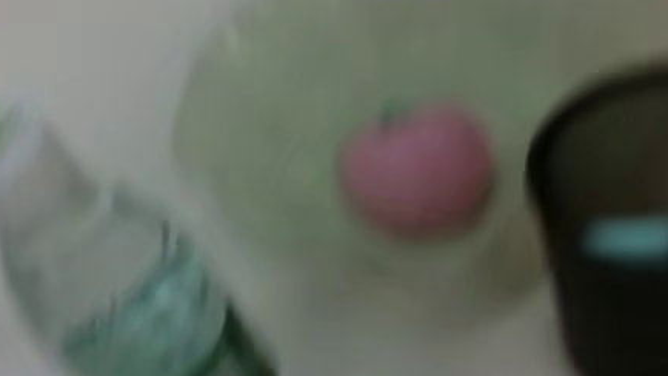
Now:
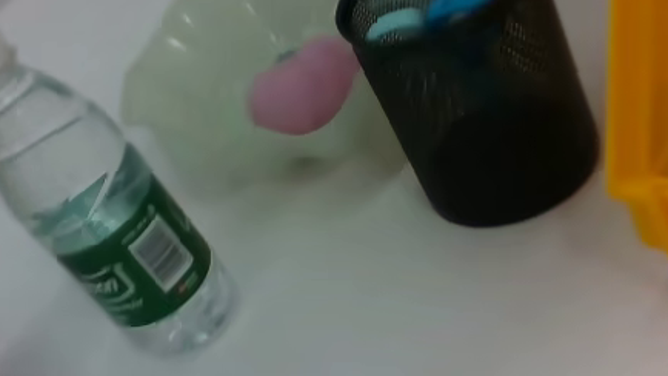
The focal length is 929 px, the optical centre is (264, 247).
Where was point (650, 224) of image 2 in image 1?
out of view
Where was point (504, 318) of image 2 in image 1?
out of view
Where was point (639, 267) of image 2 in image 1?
out of view
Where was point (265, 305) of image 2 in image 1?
out of view
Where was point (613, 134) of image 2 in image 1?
out of view
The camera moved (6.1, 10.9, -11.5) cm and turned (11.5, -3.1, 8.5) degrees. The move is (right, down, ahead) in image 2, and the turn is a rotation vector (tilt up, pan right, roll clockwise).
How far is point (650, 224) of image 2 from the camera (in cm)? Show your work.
In image 1: out of view, so can't triangulate
Depth ≈ 31.1 cm
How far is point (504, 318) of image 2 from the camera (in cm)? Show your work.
In image 1: out of view, so can't triangulate
Depth ≈ 37.5 cm
